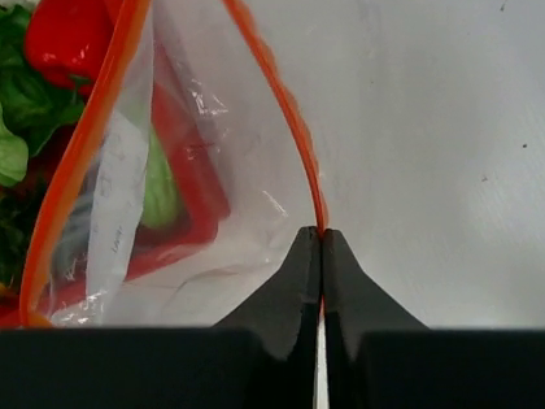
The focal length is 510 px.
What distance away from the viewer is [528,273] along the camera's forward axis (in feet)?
1.14

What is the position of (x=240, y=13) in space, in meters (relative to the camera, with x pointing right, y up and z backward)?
(-0.025, 0.151, -0.398)

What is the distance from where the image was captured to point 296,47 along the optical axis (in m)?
0.39

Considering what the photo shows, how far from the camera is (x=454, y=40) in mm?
350

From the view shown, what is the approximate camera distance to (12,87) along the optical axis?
389 millimetres

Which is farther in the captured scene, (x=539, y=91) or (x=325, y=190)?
(x=325, y=190)

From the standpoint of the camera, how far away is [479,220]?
35.7 cm

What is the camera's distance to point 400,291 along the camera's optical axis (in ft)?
1.25

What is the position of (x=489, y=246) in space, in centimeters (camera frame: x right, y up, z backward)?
(15.7, -3.0, -35.6)

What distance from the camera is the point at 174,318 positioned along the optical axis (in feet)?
1.44

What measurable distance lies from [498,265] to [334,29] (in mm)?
214

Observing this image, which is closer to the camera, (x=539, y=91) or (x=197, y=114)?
(x=539, y=91)

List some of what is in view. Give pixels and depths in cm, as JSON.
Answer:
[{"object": "red tomato", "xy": [69, 27], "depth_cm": 36.9}]

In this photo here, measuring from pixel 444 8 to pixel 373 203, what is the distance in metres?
0.15

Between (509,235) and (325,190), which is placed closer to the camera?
(509,235)

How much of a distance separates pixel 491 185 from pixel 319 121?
136 mm

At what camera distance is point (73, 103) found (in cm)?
41.6

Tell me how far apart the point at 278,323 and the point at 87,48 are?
34.1 cm
